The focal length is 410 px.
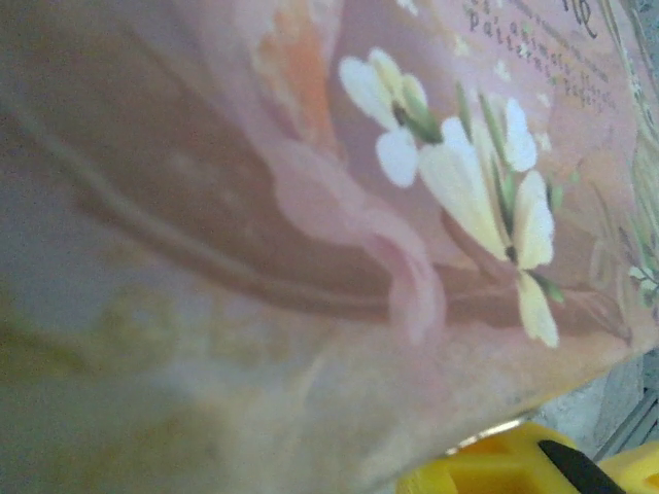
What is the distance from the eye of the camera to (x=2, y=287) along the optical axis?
0.103ft

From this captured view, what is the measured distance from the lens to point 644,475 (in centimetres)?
10.9

